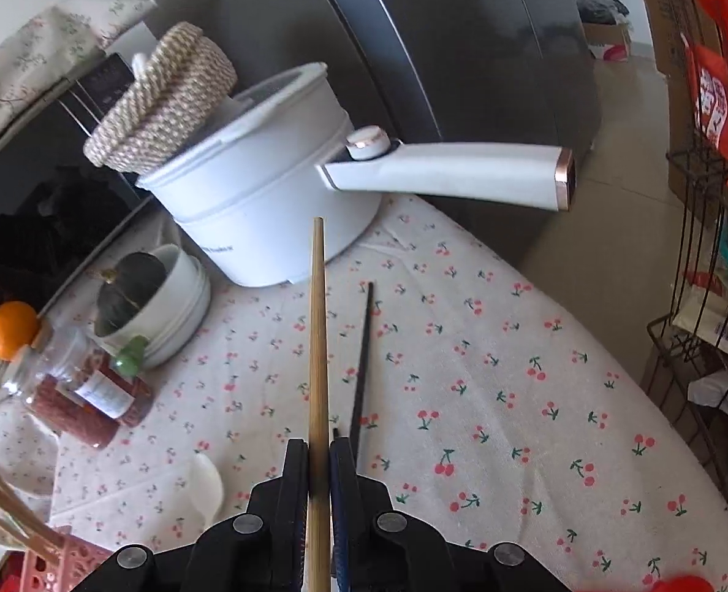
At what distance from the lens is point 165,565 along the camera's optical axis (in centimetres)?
5.2

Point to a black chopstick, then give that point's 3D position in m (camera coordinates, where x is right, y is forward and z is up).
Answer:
(363, 364), at (0.000, 0.287, -0.053)

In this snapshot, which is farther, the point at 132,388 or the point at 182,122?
the point at 132,388

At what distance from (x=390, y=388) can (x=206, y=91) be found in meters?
0.292

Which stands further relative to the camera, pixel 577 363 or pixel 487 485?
pixel 577 363

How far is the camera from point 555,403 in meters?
0.208

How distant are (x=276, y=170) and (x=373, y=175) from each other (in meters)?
0.083

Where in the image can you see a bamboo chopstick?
(317, 340)

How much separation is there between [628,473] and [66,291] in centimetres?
70.3

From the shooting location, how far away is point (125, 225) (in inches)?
20.11

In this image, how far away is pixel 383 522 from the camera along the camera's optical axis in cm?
6.8

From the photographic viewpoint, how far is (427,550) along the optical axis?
60mm

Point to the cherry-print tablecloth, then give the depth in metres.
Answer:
(502, 364), 0.244 metres

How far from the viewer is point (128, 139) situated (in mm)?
263

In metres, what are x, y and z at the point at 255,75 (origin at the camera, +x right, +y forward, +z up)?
(-0.168, 0.546, 0.382)

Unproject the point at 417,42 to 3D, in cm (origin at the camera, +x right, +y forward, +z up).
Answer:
(7.1, 37.3, 30.4)

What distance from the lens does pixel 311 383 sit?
0.467 feet

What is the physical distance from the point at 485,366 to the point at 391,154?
0.173 m

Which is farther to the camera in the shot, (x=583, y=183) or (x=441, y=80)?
(x=583, y=183)

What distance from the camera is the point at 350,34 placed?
15.34 inches
